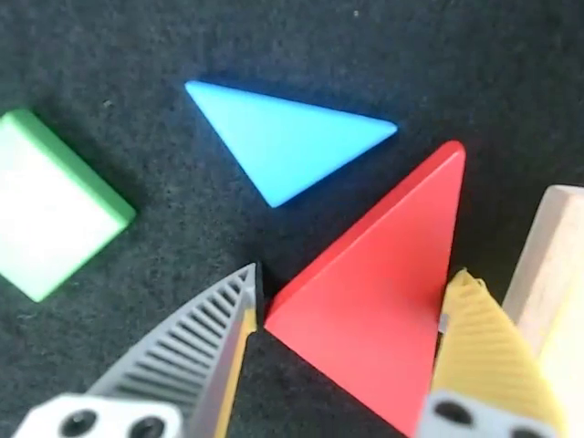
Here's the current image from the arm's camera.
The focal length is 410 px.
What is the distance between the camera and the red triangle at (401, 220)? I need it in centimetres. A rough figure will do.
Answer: About 10 centimetres from the camera.
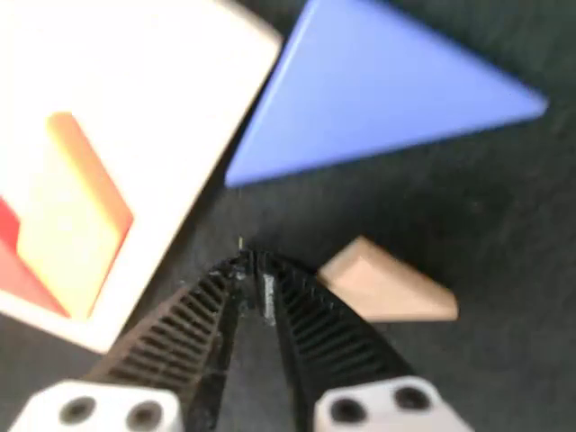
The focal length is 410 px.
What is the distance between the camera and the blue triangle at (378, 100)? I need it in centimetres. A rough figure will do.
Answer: About 8 centimetres from the camera.
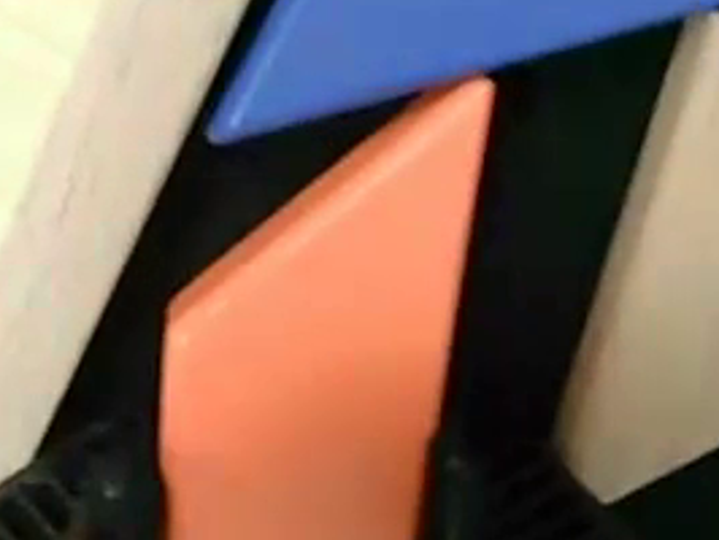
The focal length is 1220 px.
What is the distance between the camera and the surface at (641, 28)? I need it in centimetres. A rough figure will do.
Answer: About 10 centimetres from the camera.
